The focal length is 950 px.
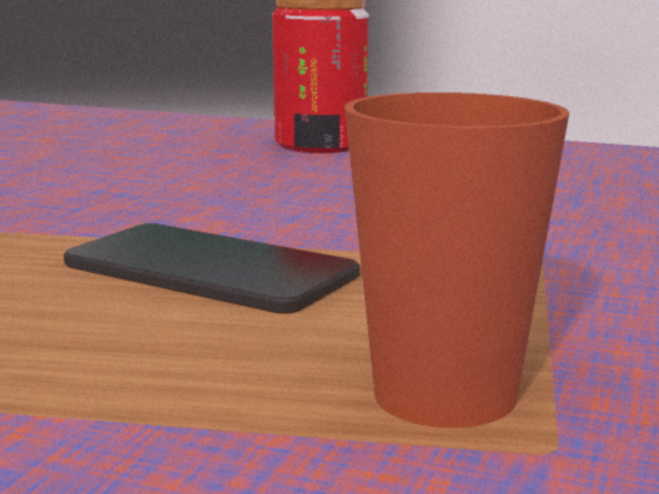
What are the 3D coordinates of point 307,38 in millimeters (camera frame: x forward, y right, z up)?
(801, -18, 175)

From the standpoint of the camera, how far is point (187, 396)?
1.247 feet

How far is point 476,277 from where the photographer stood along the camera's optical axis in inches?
12.90

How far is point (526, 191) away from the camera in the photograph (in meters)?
0.321

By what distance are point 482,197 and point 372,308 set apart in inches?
2.57

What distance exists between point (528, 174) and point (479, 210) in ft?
0.068

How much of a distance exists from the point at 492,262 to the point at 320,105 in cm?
51.0

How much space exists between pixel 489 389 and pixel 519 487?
0.045 meters

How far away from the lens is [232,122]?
981 mm

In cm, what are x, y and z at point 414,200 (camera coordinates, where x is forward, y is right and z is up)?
(32.0, 2.9, 1.6)

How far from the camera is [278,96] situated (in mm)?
835

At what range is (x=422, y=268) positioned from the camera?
32.9 cm

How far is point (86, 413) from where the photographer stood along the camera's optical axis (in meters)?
0.367

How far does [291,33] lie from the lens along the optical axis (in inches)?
31.72

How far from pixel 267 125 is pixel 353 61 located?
0.581ft

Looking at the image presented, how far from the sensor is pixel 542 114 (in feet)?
1.176

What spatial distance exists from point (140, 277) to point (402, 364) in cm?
20.2

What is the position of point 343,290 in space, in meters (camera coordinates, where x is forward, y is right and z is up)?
(0.497, 0.008, -0.022)
